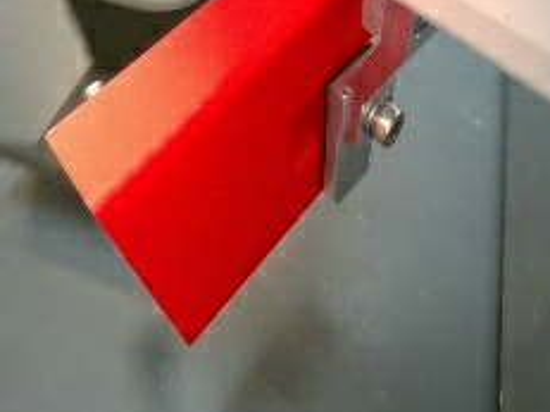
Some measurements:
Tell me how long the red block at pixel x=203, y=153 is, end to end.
8.8cm
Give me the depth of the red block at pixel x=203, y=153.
9.5cm
